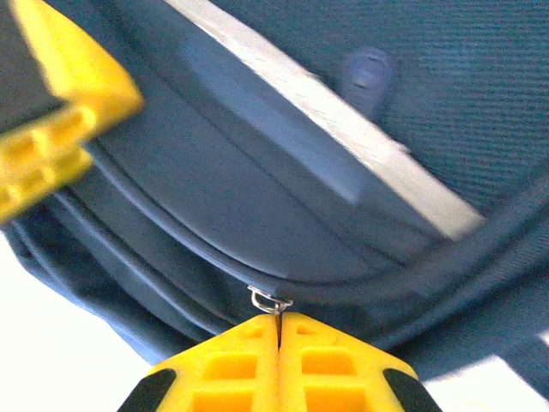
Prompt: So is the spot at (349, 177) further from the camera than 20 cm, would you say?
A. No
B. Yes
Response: A.

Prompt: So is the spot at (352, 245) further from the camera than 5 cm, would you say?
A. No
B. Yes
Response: B.

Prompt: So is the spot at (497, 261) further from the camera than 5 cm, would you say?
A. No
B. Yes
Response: B.

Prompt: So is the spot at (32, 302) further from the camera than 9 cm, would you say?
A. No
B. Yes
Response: B.

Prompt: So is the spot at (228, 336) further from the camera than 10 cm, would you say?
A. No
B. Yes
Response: A.

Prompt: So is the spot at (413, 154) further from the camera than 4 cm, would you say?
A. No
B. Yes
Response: B.

